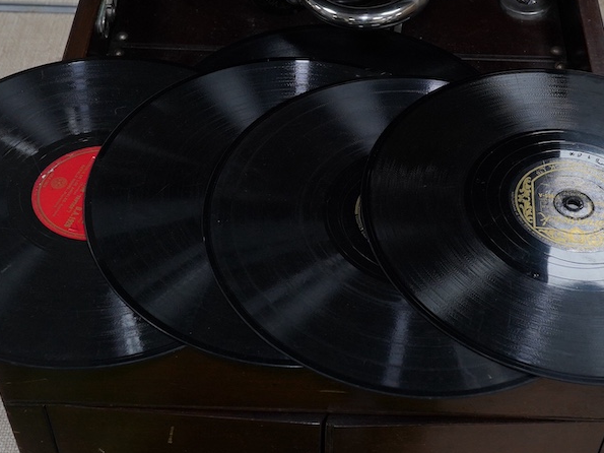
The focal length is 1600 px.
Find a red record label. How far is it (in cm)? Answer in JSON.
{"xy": [64, 193], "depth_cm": 100.5}
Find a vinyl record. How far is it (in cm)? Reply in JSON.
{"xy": [576, 228], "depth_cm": 92.0}
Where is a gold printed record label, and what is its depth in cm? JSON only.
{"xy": [576, 204], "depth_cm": 92.8}
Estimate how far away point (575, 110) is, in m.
0.98
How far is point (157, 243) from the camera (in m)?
0.94
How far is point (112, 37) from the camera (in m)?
1.17
